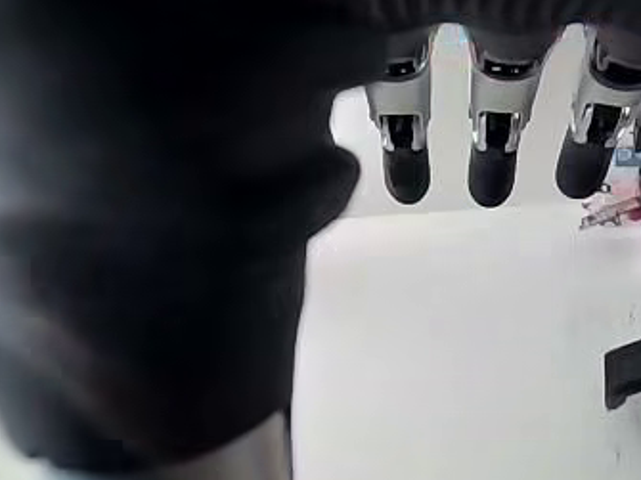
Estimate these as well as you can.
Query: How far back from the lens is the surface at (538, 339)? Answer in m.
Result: 1.080
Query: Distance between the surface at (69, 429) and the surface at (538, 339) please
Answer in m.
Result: 1.126
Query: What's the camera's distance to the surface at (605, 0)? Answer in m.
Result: 0.071
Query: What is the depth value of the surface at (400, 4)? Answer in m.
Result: 0.070
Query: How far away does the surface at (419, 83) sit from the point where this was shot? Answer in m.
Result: 0.166
